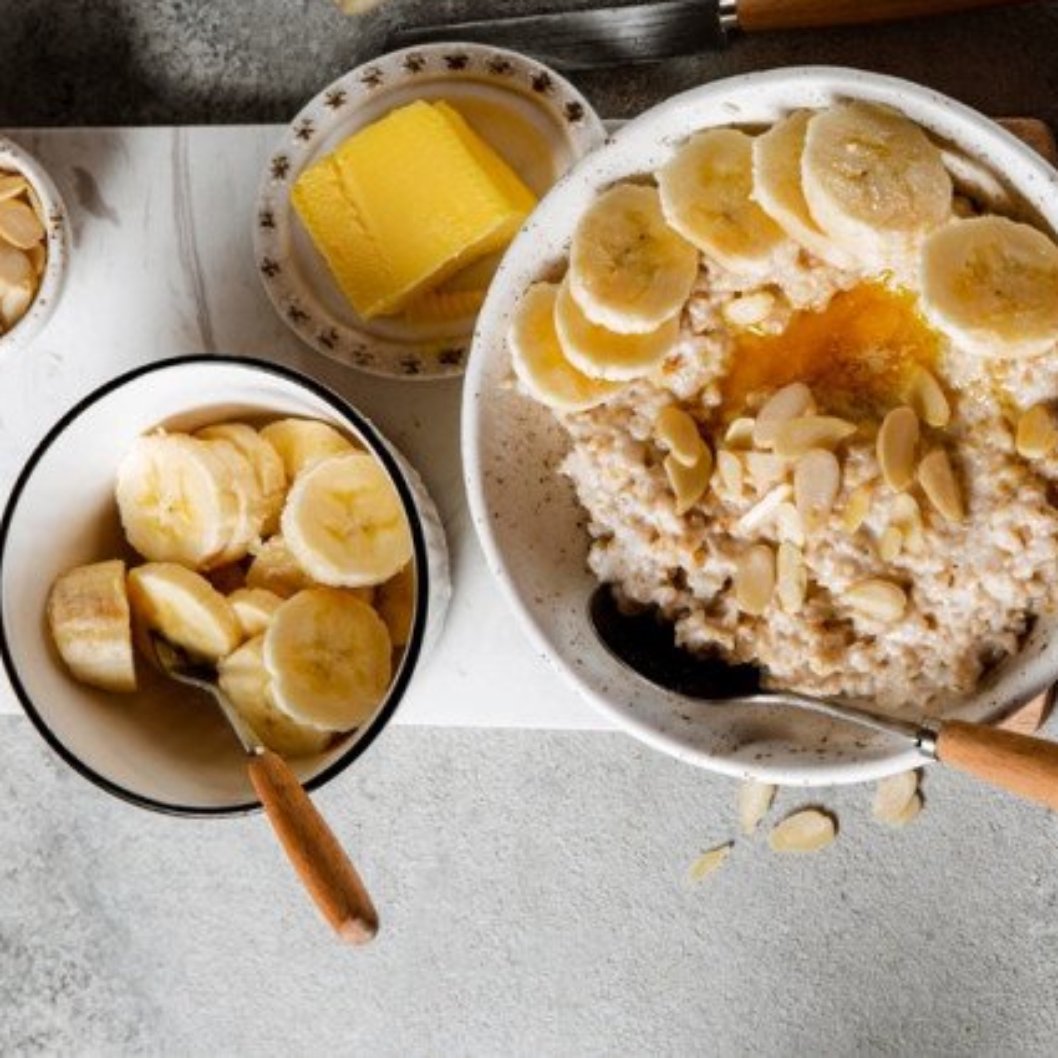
When point (155, 212) and the white bowl of porridge near (812, 416) are compared by camera distance, the farther is point (155, 212).
The z-distance from the camera to the metal spoon in bowl near (997, 760) is 17.9 inches.
From the viewpoint of this photo, the butter block is 21.7 inches away.
The actual distance between point (128, 631) and the white bowl of porridge near (812, 416) is close to 8.0 inches.
The wooden-handled knife near (790, 6) and the metal spoon in bowl near (997, 760) sit about 9.4 inches from each other.
distance from the small white bowl near (85, 526) to the butter block near (409, 205) is roughly 5.1 inches
Looking through the camera, the small white bowl near (85, 526) is about 21.6 inches away.
Between point (163, 46) and point (593, 275), the distance is 8.3 inches.
